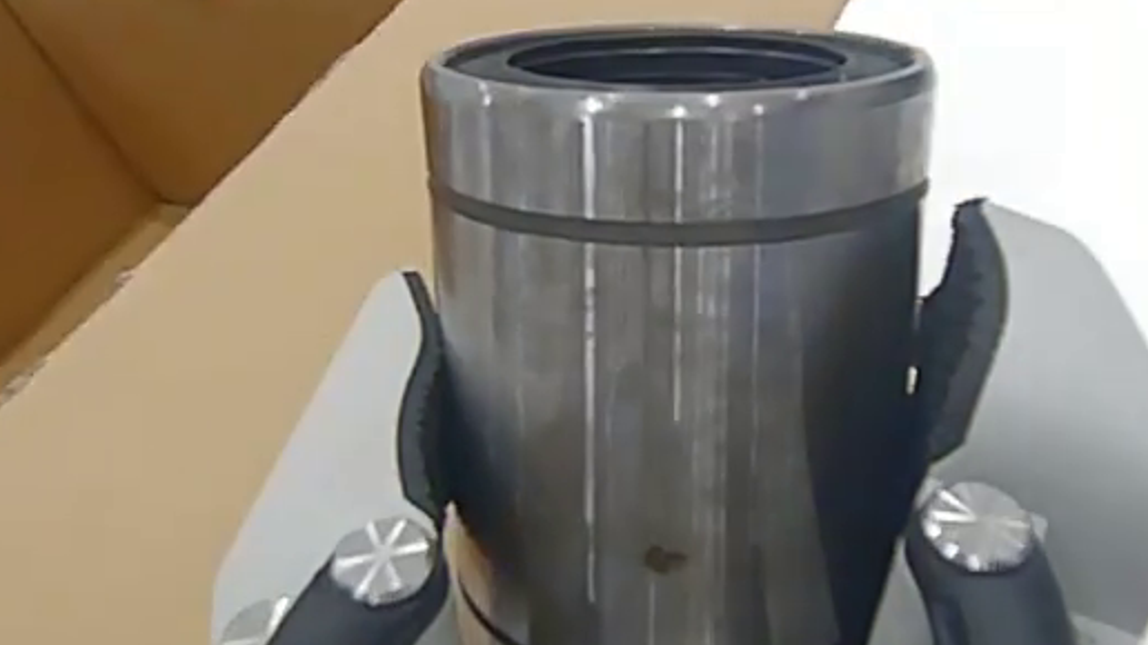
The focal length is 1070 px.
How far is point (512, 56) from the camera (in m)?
0.118
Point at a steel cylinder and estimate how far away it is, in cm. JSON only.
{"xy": [675, 356], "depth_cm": 9.6}
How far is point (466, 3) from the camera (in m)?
0.273
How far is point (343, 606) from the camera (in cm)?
8.6
